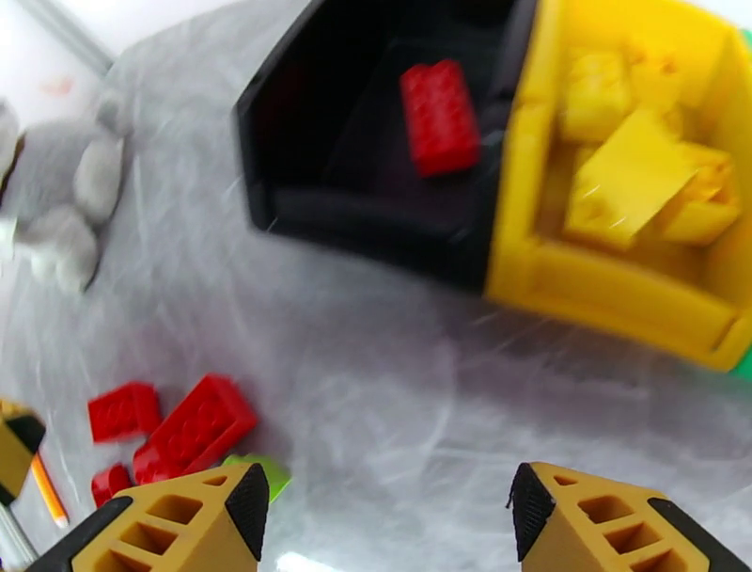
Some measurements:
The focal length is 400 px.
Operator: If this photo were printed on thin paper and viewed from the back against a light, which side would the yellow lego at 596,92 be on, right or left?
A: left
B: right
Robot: A
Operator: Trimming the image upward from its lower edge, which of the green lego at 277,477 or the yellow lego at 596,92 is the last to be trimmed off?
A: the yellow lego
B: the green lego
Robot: A
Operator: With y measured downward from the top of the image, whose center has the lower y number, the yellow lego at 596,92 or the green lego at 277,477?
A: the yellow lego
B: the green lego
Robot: A
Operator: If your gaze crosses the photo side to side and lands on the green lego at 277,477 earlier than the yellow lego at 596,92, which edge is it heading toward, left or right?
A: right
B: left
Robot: A
